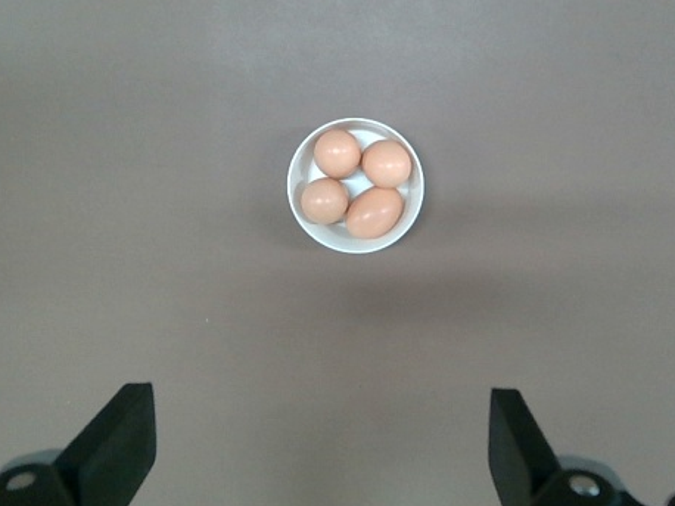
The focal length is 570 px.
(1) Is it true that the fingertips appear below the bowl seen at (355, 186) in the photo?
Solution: Yes.
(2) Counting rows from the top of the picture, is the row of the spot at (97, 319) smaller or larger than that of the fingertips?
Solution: The row number is smaller for the spot at (97, 319).
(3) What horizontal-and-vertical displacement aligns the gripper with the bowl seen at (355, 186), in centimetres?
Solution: That's 0.6 centimetres to the right and 2.2 centimetres up.
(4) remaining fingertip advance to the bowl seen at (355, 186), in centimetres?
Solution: Roughly 36.0 centimetres.
